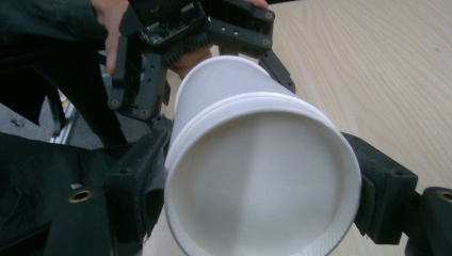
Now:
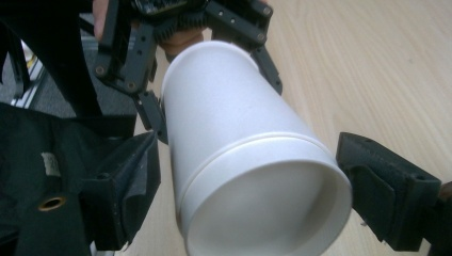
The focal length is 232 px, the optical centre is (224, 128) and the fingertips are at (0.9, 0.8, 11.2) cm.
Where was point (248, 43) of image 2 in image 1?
[255, 50]
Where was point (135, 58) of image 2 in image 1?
[147, 86]
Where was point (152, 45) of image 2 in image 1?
[162, 71]
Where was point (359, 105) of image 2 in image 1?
[384, 102]
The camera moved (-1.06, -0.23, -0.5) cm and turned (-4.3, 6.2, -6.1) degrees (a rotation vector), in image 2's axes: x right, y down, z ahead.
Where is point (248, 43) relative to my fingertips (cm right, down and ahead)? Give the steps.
In image 1: (255, 50)
Lens distortion: small
Without the rotation = (255, 50) rotated by (4.3, -6.2, 6.1) degrees = (239, 34)
Shift in x = 239 - 248 = -9 px, too small to triangulate
Depth ≈ 16.9 cm
Right of the camera = (x - centre x) * depth / focal length = (248 - 224) * 16.9 / 232 = 1.7 cm
Down from the camera = (y - centre y) * depth / focal length = (43 - 128) * 16.9 / 232 = -6.2 cm
From the fingertips = (right, down, depth) - fingertips = (1.7, -6.2, 16.9) - (0.9, 0.8, 11.2) = (0.8, -7.0, 5.7) cm
Would the fingertips close on that exact spot? no
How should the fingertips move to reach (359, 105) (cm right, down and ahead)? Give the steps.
In image 1: (384, 102)
Lens distortion: small
Without the rotation = (384, 102) rotated by (4.3, -6.2, 6.1) degrees = (353, 101)
Shift in x = 353 - 359 = -6 px, too small to triangulate
Depth ≈ 29.6 cm
Right of the camera ≈ 17.4 cm
Down from the camera ≈ -3.0 cm
From the fingertips = (right, down, depth) - fingertips = (17.4, -3.0, 29.6) - (0.9, 0.8, 11.2) = (16.5, -3.8, 18.4) cm
Would the fingertips close on that exact spot? no
